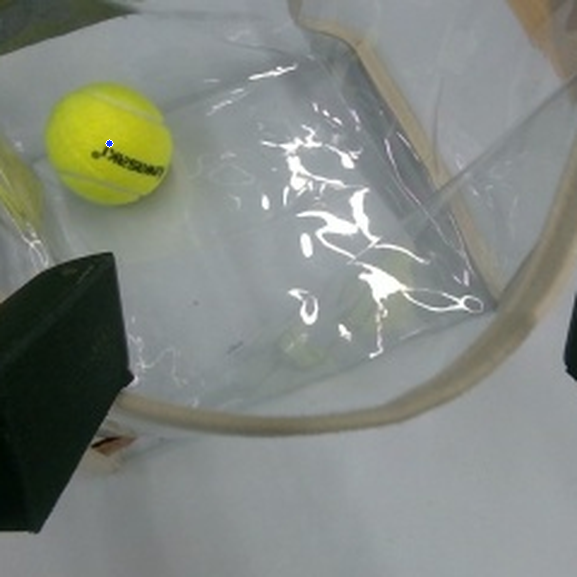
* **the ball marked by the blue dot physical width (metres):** 0.067
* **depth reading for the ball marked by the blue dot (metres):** 0.281
